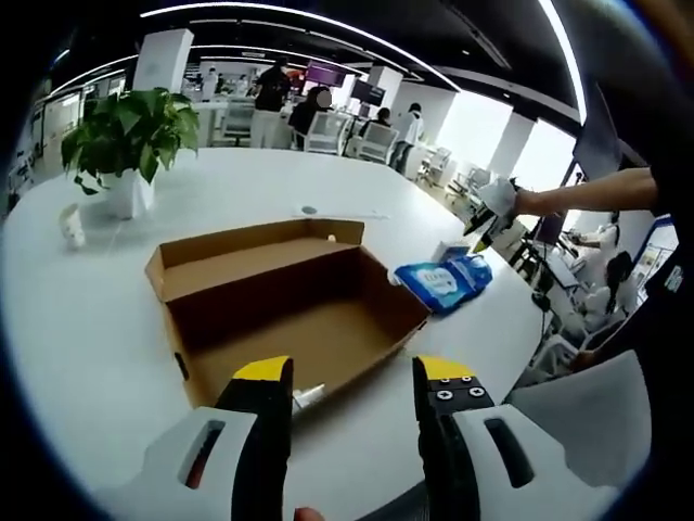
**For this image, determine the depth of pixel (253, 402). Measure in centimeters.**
6.6 cm

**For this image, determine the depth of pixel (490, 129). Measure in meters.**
3.924 m

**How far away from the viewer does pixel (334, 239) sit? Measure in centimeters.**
40.2 cm

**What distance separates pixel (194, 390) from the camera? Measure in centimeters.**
13.5 cm

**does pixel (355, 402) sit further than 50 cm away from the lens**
no

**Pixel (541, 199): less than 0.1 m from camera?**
no

